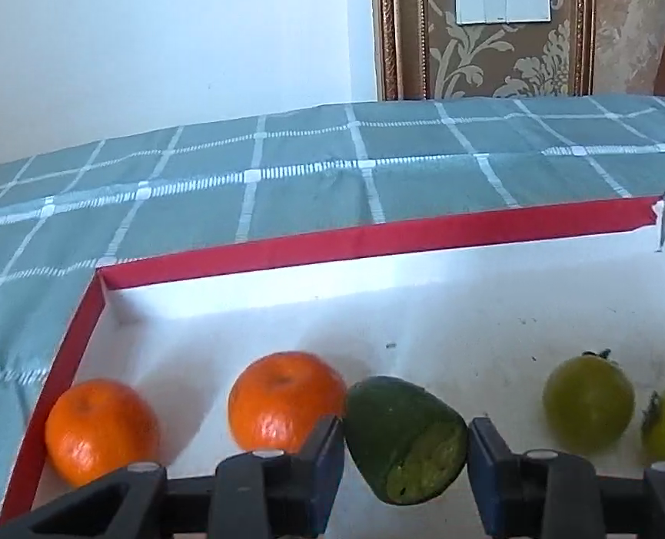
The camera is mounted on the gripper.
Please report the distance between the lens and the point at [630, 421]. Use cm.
The depth is 19.9 centimeters.
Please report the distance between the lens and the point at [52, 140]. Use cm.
The depth is 75.7 centimeters.
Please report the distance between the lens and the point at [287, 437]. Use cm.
The depth is 18.5 centimeters.
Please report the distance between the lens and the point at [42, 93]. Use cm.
The depth is 72.1 centimeters.
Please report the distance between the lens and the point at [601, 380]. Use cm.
The depth is 18.2 centimeters.
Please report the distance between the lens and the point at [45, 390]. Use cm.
The depth is 20.4 centimeters.
